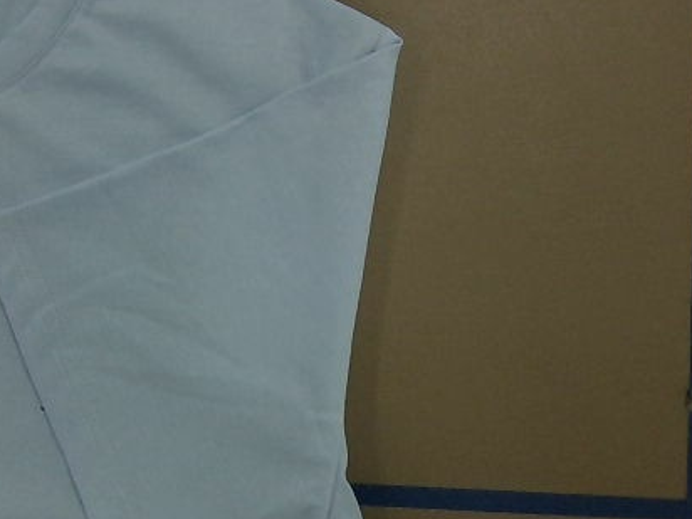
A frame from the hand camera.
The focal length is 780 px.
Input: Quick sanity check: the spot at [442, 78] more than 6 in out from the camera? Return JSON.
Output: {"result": true}
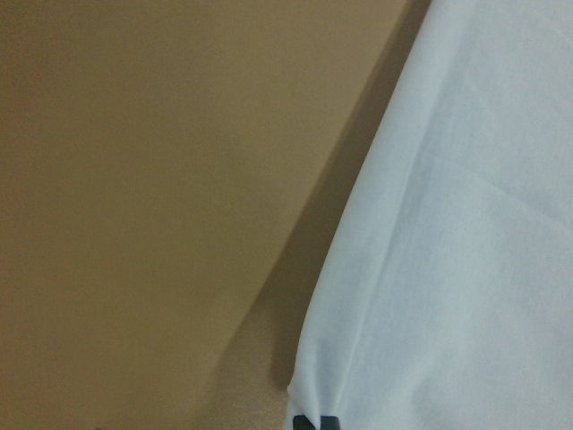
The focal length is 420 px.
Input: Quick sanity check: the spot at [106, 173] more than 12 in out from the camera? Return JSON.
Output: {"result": false}
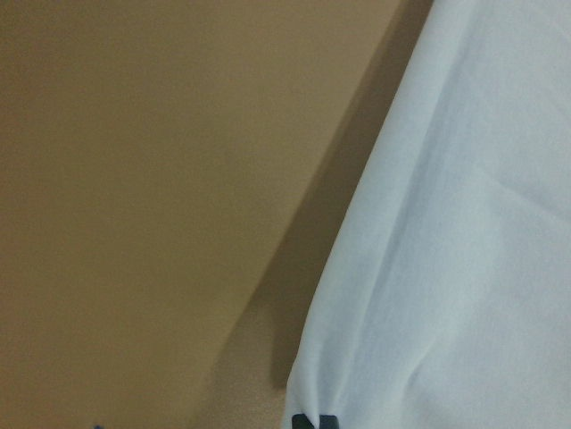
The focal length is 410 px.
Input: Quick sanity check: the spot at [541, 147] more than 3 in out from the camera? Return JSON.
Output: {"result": true}
